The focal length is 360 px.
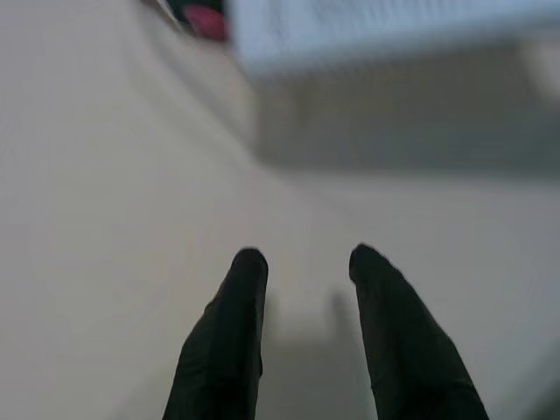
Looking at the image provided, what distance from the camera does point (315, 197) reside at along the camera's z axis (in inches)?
7.67

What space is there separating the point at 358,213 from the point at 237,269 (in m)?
0.11

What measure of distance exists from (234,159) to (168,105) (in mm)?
82

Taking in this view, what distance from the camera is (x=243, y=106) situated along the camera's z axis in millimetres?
246

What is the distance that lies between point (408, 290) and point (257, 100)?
0.646 feet

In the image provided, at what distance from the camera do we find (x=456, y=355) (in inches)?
2.60

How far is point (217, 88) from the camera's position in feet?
0.86

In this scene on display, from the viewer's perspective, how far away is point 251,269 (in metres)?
0.09

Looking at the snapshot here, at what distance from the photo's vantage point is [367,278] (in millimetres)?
86

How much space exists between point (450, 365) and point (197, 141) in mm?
207

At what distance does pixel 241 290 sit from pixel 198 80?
23.1 cm

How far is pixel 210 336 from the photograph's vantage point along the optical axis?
67 millimetres

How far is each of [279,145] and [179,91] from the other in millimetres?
103

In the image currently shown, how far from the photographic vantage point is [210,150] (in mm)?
231

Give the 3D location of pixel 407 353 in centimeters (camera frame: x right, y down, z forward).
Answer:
(2.4, 2.8, 6.7)

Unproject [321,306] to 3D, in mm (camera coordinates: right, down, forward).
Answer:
(16, 39, 140)

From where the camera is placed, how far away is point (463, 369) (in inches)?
2.54

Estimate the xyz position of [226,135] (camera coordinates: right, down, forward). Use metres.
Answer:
(-0.037, -0.048, 0.235)
